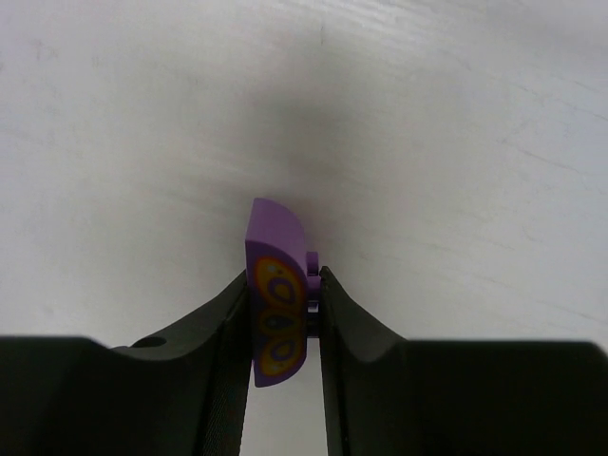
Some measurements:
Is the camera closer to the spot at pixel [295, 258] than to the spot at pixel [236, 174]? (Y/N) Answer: Y
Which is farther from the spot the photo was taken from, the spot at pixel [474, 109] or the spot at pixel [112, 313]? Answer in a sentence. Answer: Of the two, the spot at pixel [474, 109] and the spot at pixel [112, 313], the farther is the spot at pixel [112, 313].
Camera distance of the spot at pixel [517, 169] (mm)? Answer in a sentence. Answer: The camera depth at the spot at pixel [517, 169] is 139 mm.
